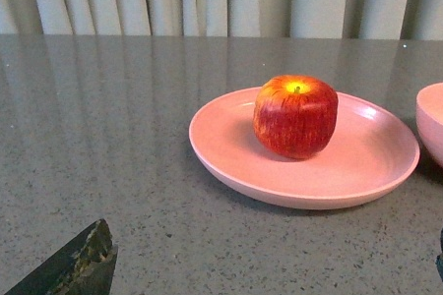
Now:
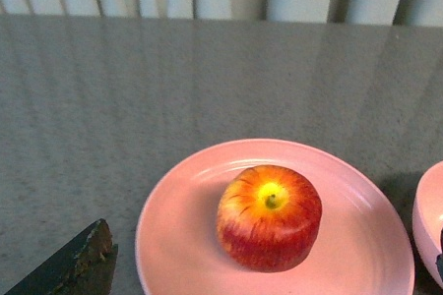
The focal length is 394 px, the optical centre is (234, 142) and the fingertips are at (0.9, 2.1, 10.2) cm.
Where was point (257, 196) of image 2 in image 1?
[285, 87]
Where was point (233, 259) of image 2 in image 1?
[268, 144]
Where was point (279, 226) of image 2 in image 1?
[303, 100]
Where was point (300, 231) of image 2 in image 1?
[321, 107]
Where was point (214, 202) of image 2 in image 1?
[249, 125]
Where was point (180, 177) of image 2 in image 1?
[221, 107]
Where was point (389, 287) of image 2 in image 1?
[399, 169]
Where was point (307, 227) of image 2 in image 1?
[326, 106]
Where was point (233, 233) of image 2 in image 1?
[267, 110]
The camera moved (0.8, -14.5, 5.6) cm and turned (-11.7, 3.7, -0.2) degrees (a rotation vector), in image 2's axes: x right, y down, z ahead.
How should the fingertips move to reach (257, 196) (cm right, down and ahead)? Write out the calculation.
In image 1: (285, 87)
Lens distortion: small
With the camera's turn undone = (285, 87) rotated by (11.7, -3.7, 0.2) degrees = (262, 2)
Parallax in y = 2 - 196 = -194 px
Pixels from centre = 2 - 142 = -140 px
Depth = (focal length · move down - pixels from centre · move ahead) / parallax = (394 · (-14.5) - (-140) · 5.6) / (-194) = (-5713 - (-784)) / (-194) = -4929 / (-194) = 25.4 cm
Right of the camera = (x - centre x) · depth / focal length = (257 - 234) · 25.4 / 394 = 1.5 cm
Down from the camera = (y - centre y) · depth / focal length = (196 - 142) · 25.4 / 394 = 3.5 cm
From the fingertips = (right, down, depth) - fingertips = (1.5, 3.5, 25.4) - (0.9, 2.1, 10.2) = (0.6, 1.4, 15.2) cm
Would the fingertips close on that exact spot? no
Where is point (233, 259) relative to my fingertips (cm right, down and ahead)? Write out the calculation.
In image 1: (268, 144)
Lens distortion: small
With the camera's turn undone = (268, 144) rotated by (11.7, -3.7, 0.2) degrees = (243, 63)
Parallax in y = 63 - 259 = -196 px
Pixels from centre = 63 - 142 = -79 px
Depth = (focal length · move down - pixels from centre · move ahead) / parallax = (394 · (-14.5) - (-79) · 5.6) / (-196) = (-5713 - (-442.4)) / (-196) = -5270.6 / (-196) = 26.9 cm
Right of the camera = (x - centre x) · depth / focal length = (233 - 234) · 26.9 / 394 = -0.1 cm
Down from the camera = (y - centre y) · depth / focal length = (259 - 142) · 26.9 / 394 = 8.0 cm
From the fingertips = (right, down, depth) - fingertips = (-0.1, 8.0, 26.9) - (0.9, 2.1, 10.2) = (-1.0, 5.9, 16.7) cm
Would the fingertips close on that exact spot? no
